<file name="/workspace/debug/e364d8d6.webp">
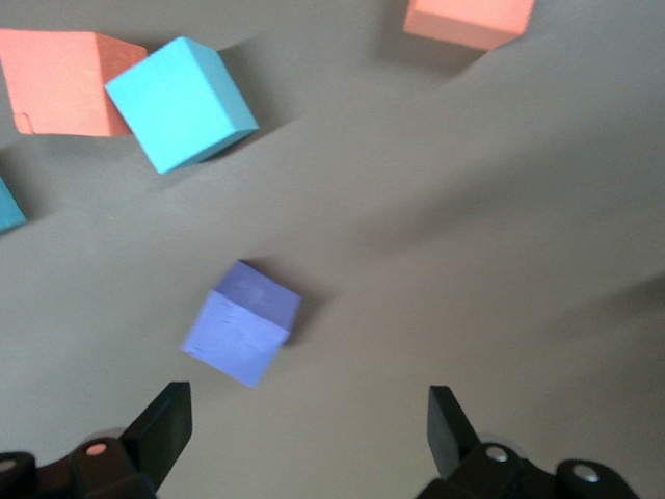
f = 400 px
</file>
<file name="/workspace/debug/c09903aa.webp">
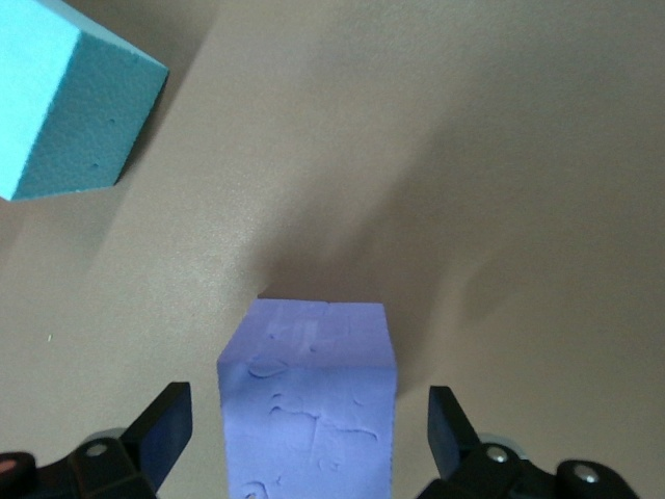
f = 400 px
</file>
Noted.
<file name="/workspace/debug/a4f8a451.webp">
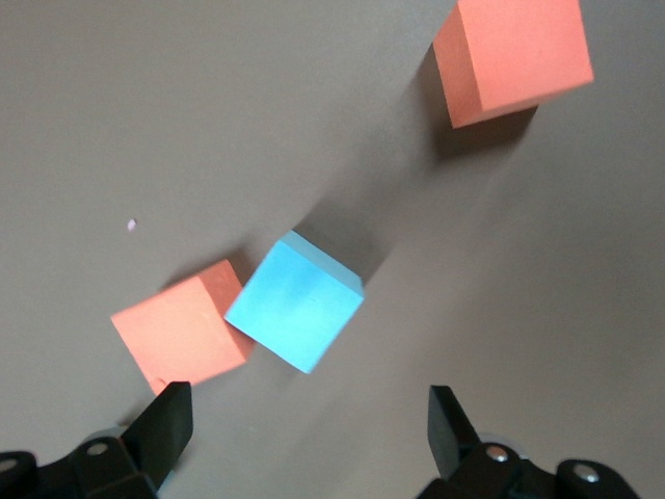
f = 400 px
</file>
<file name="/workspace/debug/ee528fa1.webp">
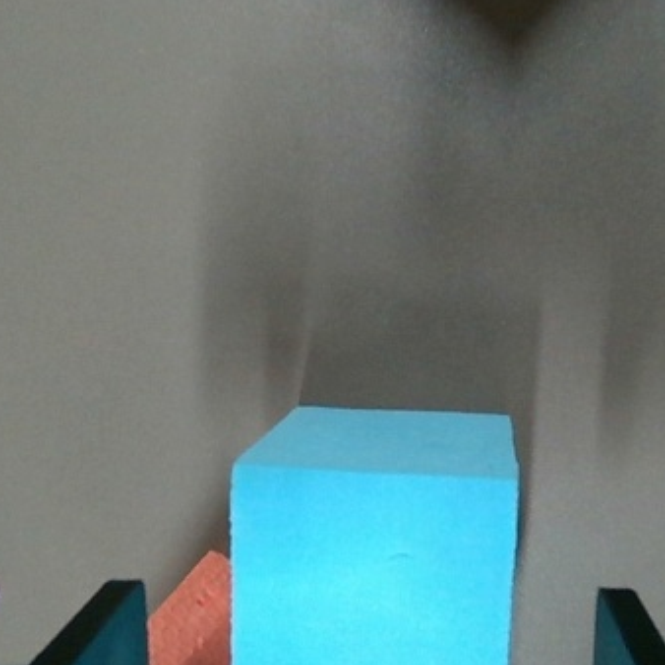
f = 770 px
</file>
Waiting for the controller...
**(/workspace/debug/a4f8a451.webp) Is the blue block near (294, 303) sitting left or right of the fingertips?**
left

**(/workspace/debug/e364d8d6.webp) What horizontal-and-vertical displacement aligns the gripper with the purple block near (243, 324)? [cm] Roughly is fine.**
6 cm left, 0 cm up

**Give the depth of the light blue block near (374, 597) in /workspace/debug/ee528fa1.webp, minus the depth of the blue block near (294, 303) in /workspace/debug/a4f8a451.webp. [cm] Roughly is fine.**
-8 cm

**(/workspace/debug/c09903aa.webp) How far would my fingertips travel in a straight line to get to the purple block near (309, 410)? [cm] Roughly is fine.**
2 cm

